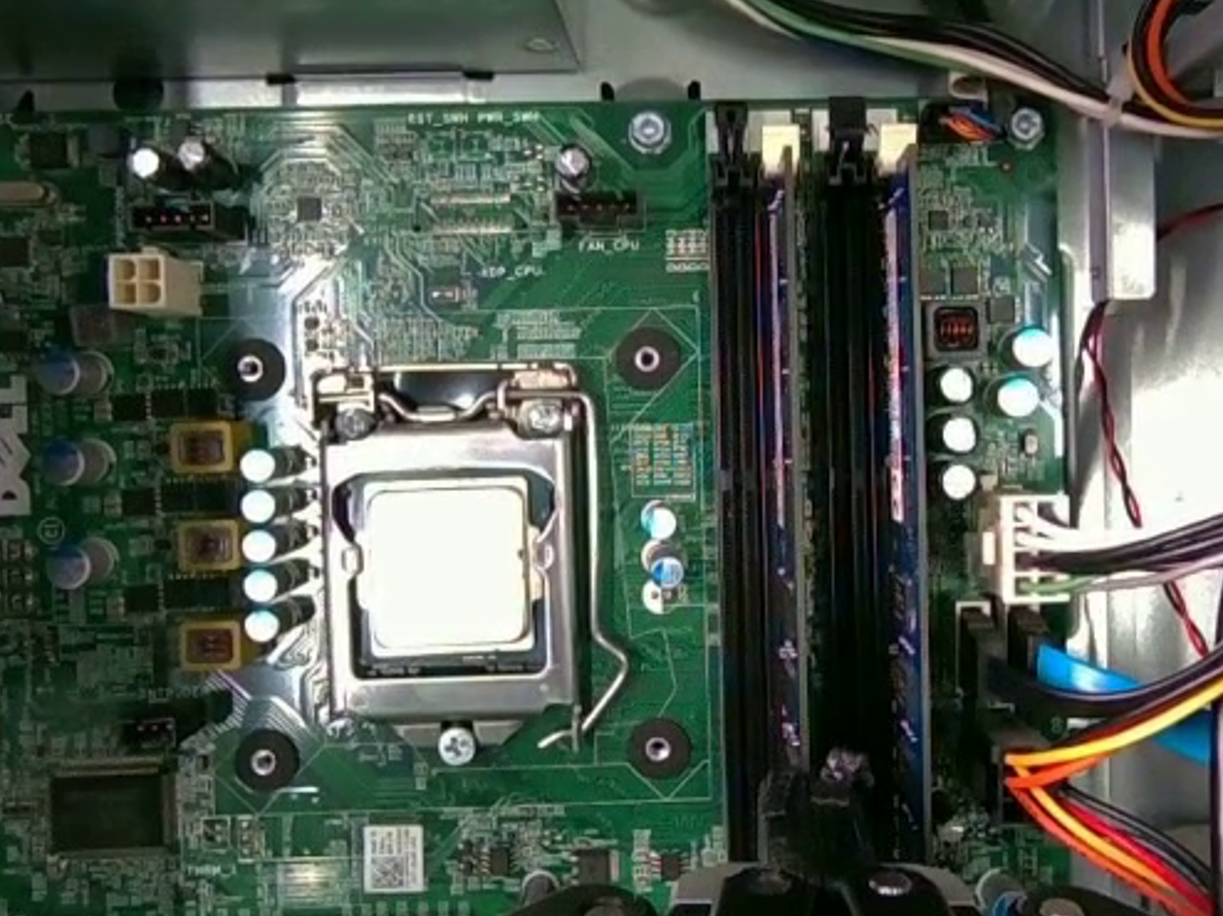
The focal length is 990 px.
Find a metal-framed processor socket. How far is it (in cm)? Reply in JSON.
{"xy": [446, 573], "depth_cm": 18.2}
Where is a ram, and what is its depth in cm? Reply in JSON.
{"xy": [899, 449], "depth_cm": 17.2}
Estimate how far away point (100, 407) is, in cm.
18.5
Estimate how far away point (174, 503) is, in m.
0.185
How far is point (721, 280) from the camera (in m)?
0.185
